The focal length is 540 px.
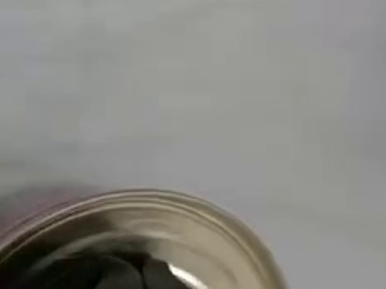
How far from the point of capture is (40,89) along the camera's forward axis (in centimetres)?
12.5

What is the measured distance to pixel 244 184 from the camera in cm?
15.7

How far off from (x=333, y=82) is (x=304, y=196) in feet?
0.111

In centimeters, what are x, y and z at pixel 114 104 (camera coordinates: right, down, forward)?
(-2.0, -1.0, 13.5)

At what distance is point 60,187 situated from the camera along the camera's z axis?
0.129 m

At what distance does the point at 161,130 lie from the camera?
0.142 metres

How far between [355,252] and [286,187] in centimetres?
3.6

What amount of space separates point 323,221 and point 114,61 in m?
0.082

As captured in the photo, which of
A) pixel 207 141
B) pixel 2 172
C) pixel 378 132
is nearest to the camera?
pixel 2 172

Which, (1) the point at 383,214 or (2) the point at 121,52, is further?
(1) the point at 383,214

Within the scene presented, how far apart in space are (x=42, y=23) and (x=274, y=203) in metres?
0.083

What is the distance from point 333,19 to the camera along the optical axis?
16.7 centimetres

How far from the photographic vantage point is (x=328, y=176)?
0.565ft

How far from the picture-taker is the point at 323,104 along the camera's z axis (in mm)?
169

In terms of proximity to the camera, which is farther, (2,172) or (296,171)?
(296,171)

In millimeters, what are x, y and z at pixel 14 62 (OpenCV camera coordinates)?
(-41, -19, 122)

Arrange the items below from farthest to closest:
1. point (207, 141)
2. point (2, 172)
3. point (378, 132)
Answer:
point (378, 132) → point (207, 141) → point (2, 172)

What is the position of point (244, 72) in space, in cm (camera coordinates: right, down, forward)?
(1.3, -1.9, 15.4)

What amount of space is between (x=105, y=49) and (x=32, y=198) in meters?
0.040

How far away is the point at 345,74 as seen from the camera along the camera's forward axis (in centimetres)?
17.2

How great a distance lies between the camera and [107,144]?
0.135 m

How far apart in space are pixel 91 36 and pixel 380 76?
9.3 centimetres

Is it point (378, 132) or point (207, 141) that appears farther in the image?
point (378, 132)
